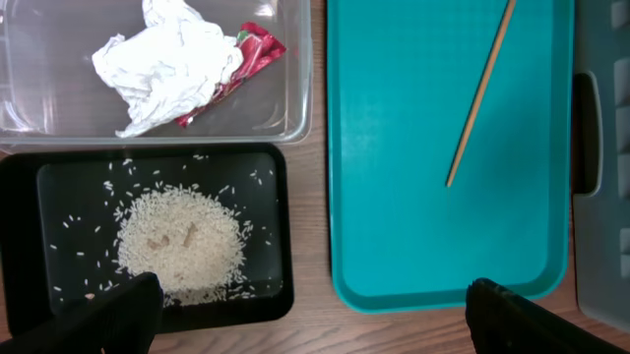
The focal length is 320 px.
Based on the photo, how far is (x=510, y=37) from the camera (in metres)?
0.388

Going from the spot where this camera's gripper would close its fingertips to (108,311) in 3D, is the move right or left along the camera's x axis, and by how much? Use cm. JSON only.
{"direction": "left", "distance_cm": 4.6}

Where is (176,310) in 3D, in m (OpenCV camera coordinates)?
(-0.156, 0.148, 0.355)

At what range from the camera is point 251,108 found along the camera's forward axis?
35.4cm

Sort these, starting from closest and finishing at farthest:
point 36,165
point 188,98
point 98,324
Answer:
1. point 98,324
2. point 188,98
3. point 36,165

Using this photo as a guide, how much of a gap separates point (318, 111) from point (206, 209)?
16.7 centimetres

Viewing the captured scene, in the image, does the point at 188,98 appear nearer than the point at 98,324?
No

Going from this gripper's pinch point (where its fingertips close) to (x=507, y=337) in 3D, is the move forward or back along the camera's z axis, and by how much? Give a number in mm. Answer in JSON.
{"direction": "back", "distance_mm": 18}

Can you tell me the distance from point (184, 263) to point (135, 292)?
0.296m

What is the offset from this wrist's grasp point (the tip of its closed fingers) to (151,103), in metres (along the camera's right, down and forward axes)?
(-0.146, -0.100, 0.187)

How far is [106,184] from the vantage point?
33.8cm

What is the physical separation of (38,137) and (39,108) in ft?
0.096

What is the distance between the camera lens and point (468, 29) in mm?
381

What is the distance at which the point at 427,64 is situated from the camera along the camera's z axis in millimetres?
377

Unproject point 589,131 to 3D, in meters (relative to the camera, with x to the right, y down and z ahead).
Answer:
(0.333, -0.057, 0.385)

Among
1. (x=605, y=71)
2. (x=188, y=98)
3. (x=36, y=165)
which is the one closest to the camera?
(x=188, y=98)

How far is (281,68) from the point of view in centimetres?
35.5

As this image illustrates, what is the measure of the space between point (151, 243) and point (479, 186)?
0.391 m

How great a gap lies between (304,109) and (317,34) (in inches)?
3.39

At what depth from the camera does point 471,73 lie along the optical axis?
38.4cm

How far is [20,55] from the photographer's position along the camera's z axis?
1.048 feet

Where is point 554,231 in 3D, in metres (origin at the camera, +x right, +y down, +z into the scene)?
(0.306, 0.069, 0.405)

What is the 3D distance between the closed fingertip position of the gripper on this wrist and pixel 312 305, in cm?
30.6

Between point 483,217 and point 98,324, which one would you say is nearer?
point 98,324

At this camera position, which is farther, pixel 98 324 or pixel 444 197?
pixel 444 197

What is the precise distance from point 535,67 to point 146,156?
1.549 ft

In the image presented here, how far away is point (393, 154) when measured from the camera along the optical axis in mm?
378
